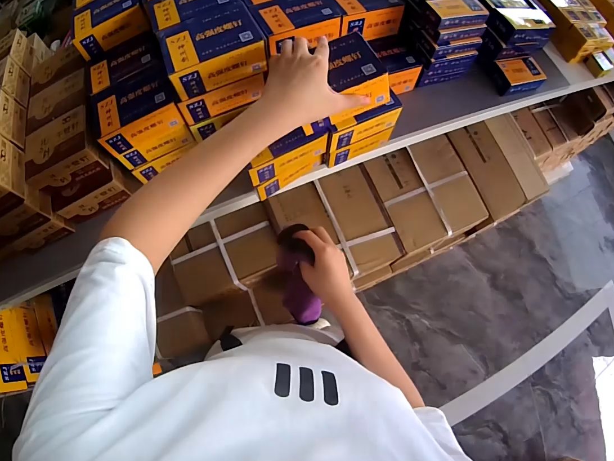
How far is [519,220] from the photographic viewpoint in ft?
5.861

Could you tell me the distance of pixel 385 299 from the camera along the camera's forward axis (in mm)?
1653

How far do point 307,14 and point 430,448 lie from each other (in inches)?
24.19

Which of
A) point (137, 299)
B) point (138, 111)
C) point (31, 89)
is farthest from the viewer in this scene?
point (31, 89)

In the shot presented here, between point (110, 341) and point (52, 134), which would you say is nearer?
point (110, 341)

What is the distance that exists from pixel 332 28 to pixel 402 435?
578mm

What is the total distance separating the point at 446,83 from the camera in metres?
0.662

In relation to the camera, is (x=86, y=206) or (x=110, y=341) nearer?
(x=110, y=341)

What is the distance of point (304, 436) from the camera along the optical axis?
234mm

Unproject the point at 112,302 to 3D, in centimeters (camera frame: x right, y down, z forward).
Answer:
(-16.4, 6.1, 25.6)

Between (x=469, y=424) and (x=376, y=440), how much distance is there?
5.532ft

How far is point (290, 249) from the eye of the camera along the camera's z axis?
560mm

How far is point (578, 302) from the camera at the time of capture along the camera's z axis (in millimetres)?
1647

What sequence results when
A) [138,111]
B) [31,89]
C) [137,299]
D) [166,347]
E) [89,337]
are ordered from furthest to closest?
[166,347] → [31,89] → [138,111] → [137,299] → [89,337]

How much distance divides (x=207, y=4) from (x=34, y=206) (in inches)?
16.26

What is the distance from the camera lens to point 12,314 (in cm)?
98.8

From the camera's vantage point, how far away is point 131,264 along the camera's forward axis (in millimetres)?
297

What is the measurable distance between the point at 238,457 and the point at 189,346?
710mm

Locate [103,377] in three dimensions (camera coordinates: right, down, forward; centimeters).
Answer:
(-15.2, 11.1, 21.0)

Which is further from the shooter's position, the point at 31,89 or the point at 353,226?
the point at 353,226

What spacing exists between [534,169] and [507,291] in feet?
3.177

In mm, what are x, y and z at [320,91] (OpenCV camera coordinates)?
(17, -157, 368)

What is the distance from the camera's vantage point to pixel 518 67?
0.626 metres
